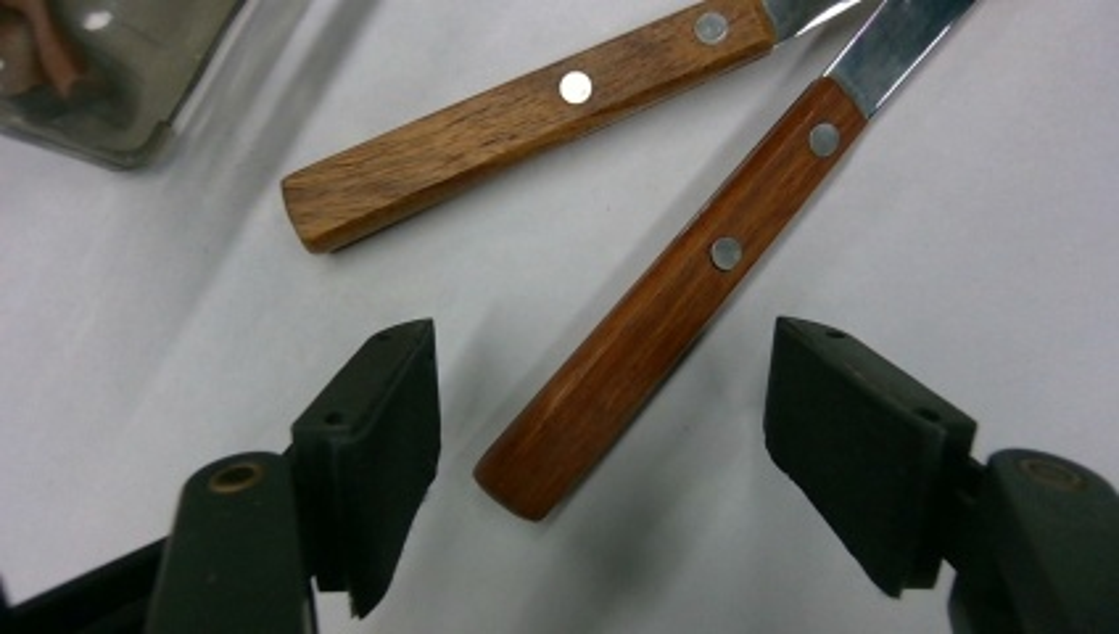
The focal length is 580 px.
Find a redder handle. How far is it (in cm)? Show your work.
Location: (674, 299)
Endpoints: (501, 504), (853, 103)
Apparent size = √((853 − 501)² + (504 − 103)²) = 534 px
Physical size ≈ 10.0 cm
Distance from the camera = focal length × physical size / apparent size = 580 × 10.0 / 534 = 10.9 cm
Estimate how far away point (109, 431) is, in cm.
12.0
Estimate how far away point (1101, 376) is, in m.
0.11
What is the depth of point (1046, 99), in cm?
11.1
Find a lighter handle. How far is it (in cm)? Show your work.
Location: (529, 120)
Endpoints: (512, 82), (543, 149)
Apparent size = √((543 − 512)² + (149 − 82)²) = 74 px
Physical size ≈ 1.4 cm
Distance from the camera = focal length × physical size / apparent size = 580 × 1.4 / 74 = 11.0 cm
